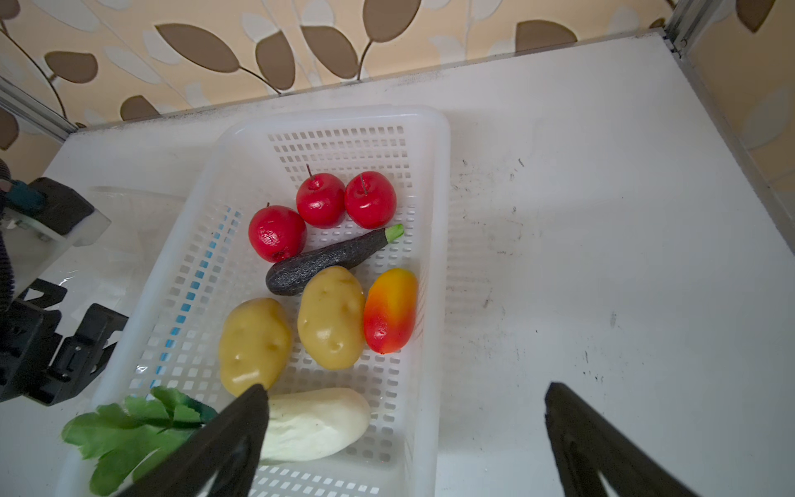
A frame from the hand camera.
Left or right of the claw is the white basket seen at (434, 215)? right
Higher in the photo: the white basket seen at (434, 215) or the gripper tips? the white basket seen at (434, 215)
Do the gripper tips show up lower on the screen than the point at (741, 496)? no
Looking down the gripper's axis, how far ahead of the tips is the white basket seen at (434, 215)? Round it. approx. 15 cm
